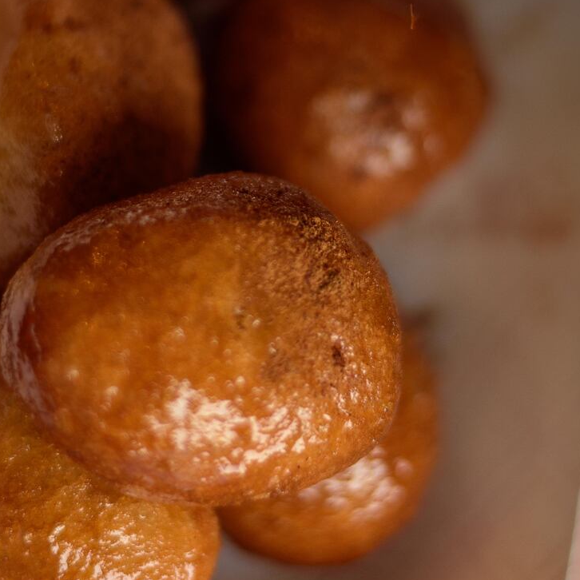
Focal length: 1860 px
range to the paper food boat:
26 cm.
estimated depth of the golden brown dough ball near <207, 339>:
19 cm.
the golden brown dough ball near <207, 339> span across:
4 cm.
